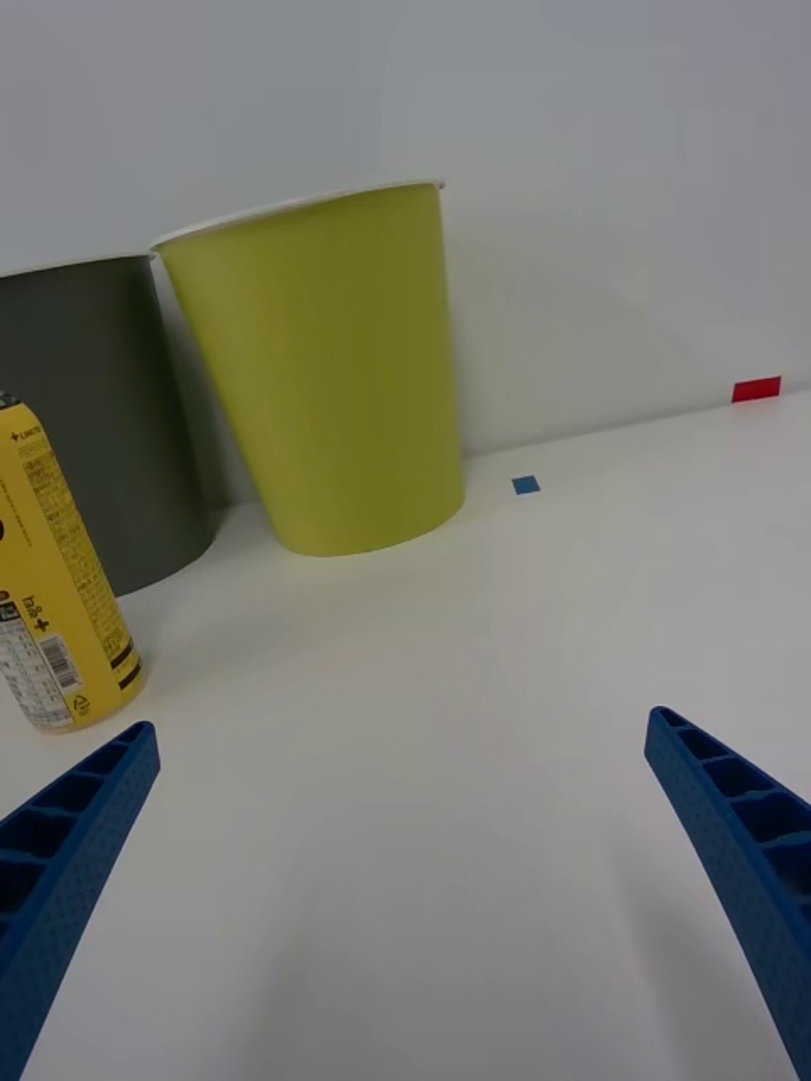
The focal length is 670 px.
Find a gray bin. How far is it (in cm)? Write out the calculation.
Pixel: (102, 416)
Endpoints: (57, 268), (157, 580)
Apparent size = √((157 - 57)² + (580 - 268)²) = 328 px
True size ≈ 22.5 cm
Distance from the camera = focal length × true size / apparent size = 670 × 22.5 / 328 = 46.0 cm
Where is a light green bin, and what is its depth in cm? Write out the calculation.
Pixel: (330, 363)
Endpoints: (294, 206), (384, 547)
Apparent size = √((384 - 294)² + (547 - 206)²) = 353 px
True size ≈ 22.7 cm
Distance from the camera = focal length × true size / apparent size = 670 × 22.7 / 353 = 43.1 cm
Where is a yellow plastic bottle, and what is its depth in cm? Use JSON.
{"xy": [53, 592], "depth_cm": 31.8}
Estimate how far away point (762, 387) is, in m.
0.631
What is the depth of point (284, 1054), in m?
0.179
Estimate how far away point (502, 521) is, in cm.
48.1
